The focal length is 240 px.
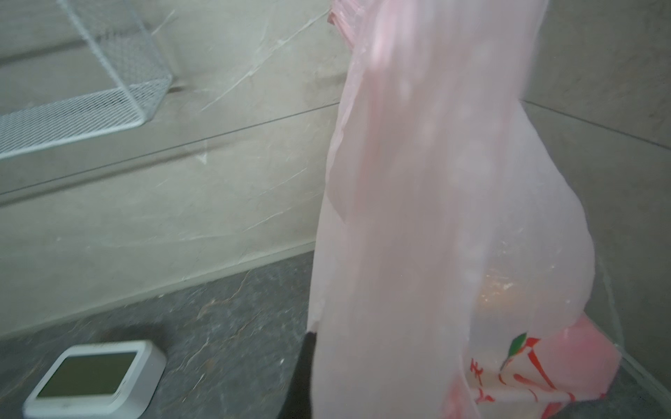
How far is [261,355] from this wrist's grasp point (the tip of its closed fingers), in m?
0.28

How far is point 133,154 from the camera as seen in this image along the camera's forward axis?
12.52 inches

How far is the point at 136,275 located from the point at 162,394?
213mm

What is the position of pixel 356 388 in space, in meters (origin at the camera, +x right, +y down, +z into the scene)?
(0.015, 0.069, 0.097)

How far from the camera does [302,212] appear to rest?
1.414 feet

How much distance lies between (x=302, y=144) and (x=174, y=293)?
0.34 m

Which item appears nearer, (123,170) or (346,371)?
(346,371)

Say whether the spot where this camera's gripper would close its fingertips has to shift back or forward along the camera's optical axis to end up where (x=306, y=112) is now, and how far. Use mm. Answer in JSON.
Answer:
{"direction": "forward", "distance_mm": 239}

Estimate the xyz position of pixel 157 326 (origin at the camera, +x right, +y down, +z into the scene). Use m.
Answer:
(-0.268, 0.180, 0.385)

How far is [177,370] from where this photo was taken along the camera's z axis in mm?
331

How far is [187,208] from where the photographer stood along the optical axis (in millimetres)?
379

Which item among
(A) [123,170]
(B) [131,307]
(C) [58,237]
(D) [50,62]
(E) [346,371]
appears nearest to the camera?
(E) [346,371]

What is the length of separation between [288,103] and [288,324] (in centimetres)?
29.9

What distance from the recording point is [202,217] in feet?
1.29

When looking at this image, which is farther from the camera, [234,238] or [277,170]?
[234,238]

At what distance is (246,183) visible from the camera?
1.233ft

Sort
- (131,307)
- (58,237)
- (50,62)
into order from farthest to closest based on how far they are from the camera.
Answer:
(131,307) → (58,237) → (50,62)

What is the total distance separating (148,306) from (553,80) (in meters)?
0.69

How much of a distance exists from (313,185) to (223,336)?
26.0cm

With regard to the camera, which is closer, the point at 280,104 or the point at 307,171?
the point at 280,104

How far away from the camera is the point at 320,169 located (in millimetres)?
389

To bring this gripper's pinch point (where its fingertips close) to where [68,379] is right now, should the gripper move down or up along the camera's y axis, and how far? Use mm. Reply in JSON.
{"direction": "down", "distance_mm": 152}

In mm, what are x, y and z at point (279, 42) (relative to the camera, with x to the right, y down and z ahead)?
(-49, -187, 280)

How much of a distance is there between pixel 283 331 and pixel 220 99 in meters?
0.31

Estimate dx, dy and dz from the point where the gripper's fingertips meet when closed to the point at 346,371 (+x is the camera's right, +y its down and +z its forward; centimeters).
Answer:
(1.2, 1.2, 0.2)

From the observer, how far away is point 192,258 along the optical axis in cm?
43.8

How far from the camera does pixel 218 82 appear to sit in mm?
290
